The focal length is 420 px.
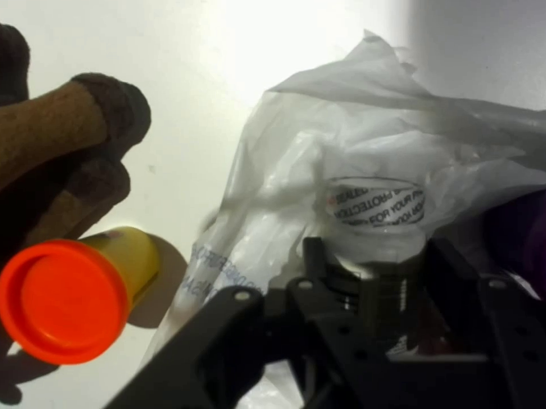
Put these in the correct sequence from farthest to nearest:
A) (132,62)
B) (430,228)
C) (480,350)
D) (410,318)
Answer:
(132,62), (430,228), (410,318), (480,350)

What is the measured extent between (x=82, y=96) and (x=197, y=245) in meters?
0.079

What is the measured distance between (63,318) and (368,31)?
0.177m

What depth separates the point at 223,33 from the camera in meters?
0.192

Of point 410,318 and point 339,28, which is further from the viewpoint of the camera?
point 339,28

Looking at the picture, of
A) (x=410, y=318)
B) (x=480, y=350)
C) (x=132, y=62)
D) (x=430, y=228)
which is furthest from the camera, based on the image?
(x=132, y=62)

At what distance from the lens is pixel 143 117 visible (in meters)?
0.204

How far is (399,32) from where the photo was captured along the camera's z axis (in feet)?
0.586

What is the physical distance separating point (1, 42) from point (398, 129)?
18.1 cm

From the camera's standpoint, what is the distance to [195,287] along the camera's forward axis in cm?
16.7

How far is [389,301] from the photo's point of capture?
0.500ft

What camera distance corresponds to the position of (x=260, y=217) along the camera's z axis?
0.172 m

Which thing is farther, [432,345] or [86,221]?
[86,221]

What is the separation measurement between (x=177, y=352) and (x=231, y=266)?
0.246ft

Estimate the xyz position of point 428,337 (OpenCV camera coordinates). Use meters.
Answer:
(0.064, 0.055, 0.167)

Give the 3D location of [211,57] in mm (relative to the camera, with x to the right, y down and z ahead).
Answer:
(-28, -68, 195)

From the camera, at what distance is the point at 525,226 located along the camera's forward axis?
0.146 metres

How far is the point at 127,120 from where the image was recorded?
19.5cm

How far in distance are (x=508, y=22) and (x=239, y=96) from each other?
121mm

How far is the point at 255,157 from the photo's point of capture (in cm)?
16.7

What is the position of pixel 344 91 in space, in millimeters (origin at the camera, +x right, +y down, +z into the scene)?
(30, -47, 172)

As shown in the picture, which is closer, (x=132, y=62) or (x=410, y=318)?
(x=410, y=318)
